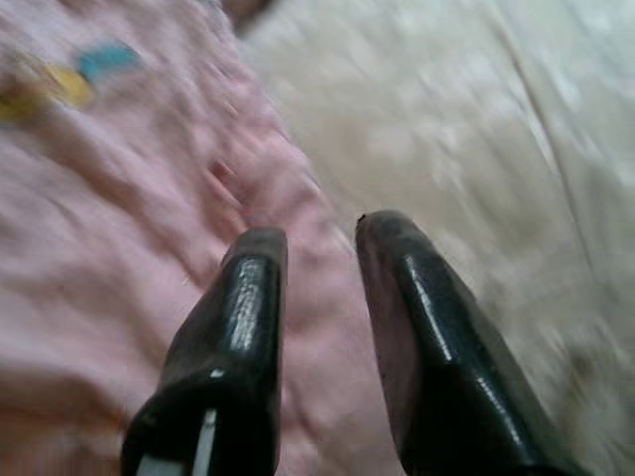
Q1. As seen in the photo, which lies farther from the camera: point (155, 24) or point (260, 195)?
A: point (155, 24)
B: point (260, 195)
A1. A

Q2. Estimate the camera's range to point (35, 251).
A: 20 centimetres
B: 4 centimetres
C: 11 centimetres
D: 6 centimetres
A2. A

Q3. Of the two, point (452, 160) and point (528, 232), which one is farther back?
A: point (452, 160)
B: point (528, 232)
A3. A

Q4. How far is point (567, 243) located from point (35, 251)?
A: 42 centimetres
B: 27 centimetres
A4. B

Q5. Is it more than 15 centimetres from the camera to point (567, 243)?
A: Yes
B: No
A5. A

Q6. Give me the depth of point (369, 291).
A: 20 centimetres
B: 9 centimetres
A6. B

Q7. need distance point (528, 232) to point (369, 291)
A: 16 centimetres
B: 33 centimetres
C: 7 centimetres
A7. A

